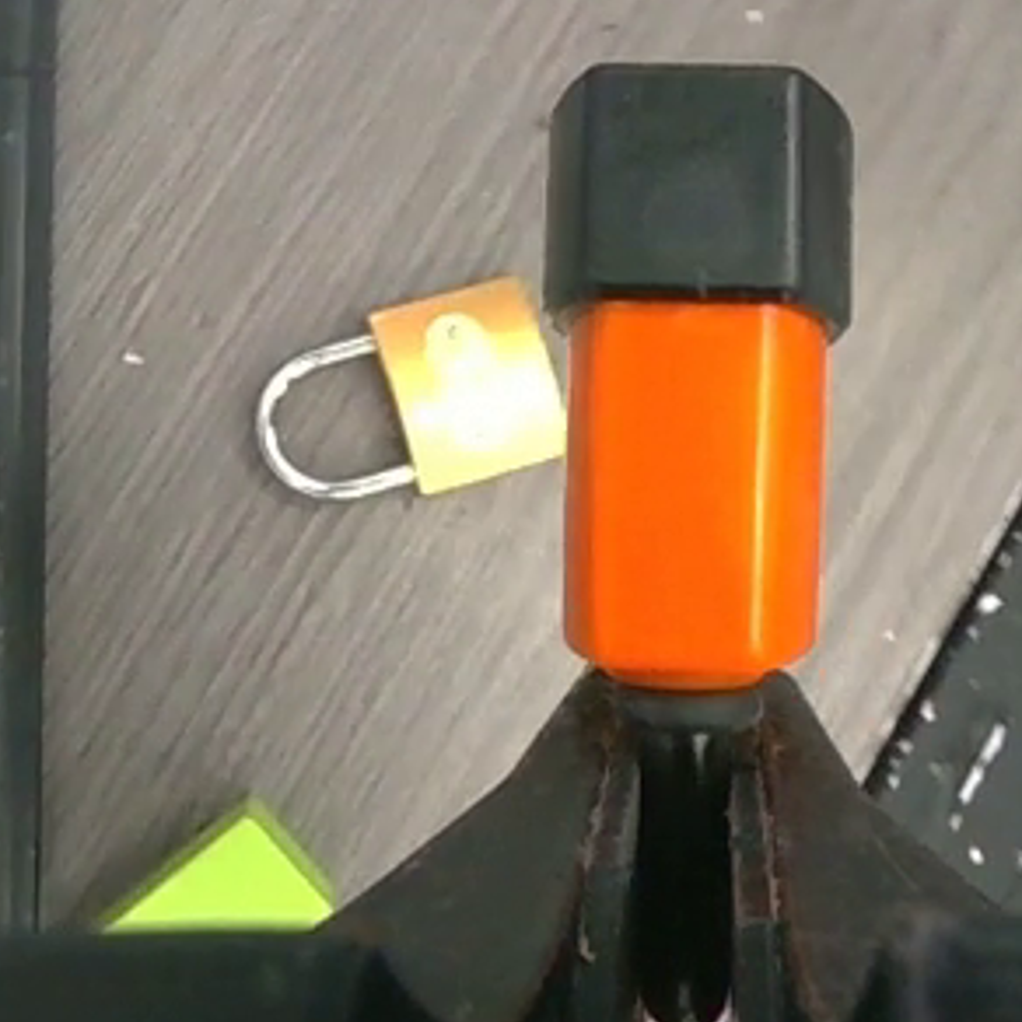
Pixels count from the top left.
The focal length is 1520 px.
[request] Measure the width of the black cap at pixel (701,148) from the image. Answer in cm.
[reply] 2.0 cm.
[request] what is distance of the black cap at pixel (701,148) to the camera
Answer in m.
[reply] 0.100 m.
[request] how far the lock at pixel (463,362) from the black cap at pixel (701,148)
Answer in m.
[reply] 0.198 m.
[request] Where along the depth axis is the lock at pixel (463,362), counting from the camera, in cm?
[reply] 29.2 cm.
